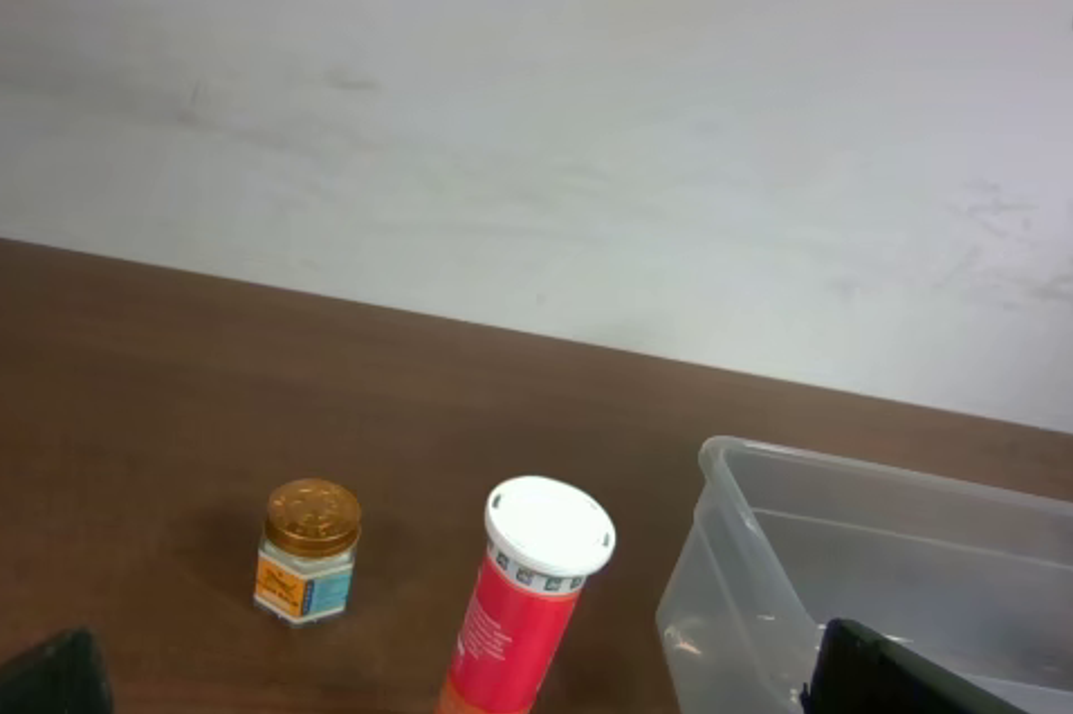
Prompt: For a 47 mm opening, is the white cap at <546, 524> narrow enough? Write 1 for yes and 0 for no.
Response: 1

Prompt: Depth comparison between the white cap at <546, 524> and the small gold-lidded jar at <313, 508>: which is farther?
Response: The small gold-lidded jar, by depth.

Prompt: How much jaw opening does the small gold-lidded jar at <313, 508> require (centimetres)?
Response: roughly 3.9 cm

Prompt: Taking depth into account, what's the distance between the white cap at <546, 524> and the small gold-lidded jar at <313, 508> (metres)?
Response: They're about 0.145 m apart.

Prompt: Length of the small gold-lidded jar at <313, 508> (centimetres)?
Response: I'd say 6.1 cm.

